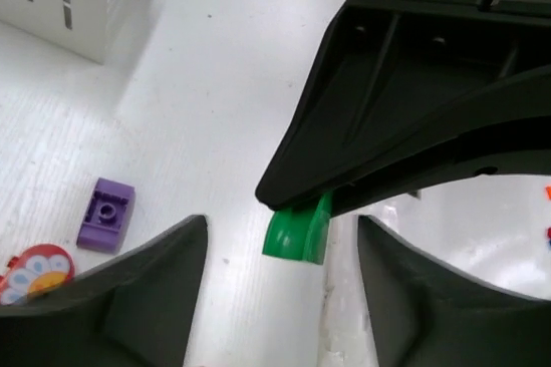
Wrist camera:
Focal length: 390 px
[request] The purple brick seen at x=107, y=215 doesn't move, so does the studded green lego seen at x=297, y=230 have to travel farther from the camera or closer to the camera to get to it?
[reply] farther
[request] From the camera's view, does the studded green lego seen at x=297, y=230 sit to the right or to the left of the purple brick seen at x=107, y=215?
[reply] right
